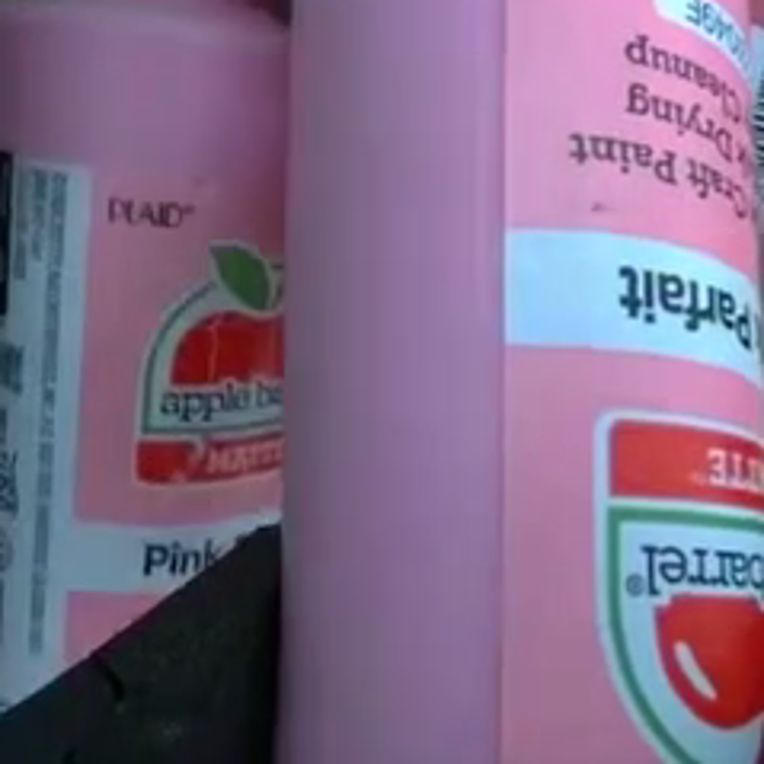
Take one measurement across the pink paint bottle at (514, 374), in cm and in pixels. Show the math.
Physical size ≈ 4.1 cm
Opposite edges: (289, 374), (762, 374)
Apparent size = 762 − 289 = 473 px
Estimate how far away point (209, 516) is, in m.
0.128
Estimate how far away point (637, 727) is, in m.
0.075
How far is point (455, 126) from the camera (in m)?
0.084
